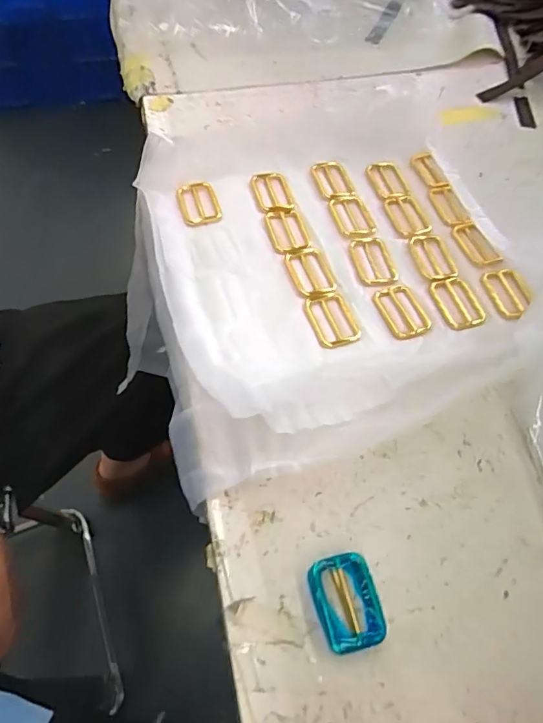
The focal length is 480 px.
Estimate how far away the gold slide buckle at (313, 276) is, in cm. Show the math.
Opposite edges: (302, 251), (317, 295)
Actual size ≈ 3.6 cm
Size in pixels = √((317 - 302)² + (295 - 251)²) = 46 px
Depth = focal length × actual size / size in pixels = 480 × 3.6 / 46 = 37.6 cm
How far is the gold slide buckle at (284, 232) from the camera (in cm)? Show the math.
Opposite edges: (279, 210), (294, 253)
Actual size ≈ 3.6 cm
Size in pixels = √((294 - 279)² + (253 - 210)²) = 46 px
Depth = focal length × actual size / size in pixels = 480 × 3.6 / 46 = 37.6 cm
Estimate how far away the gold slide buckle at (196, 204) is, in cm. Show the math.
Opposite edges: (191, 183), (205, 225)
Actual size ≈ 3.7 cm
Size in pixels = √((205 - 191)² + (225 - 183)²) = 44 px
Depth = focal length × actual size / size in pixels = 480 × 3.7 / 44 = 40.4 cm
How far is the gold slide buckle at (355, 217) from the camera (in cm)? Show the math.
Opposite edges: (340, 196), (361, 238)
Actual size ≈ 3.9 cm
Size in pixels = √((361 - 340)² + (238 - 196)²) = 47 px
Depth = focal length × actual size / size in pixels = 480 × 3.9 / 47 = 39.8 cm
